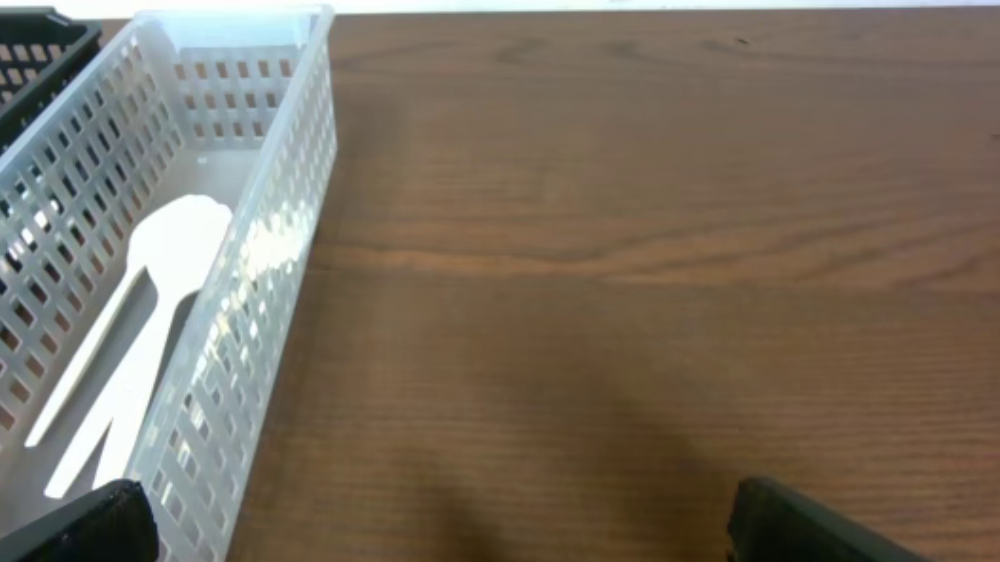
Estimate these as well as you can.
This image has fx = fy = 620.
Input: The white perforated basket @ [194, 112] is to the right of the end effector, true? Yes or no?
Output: No.
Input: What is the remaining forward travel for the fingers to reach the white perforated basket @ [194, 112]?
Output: Roughly 34 cm.
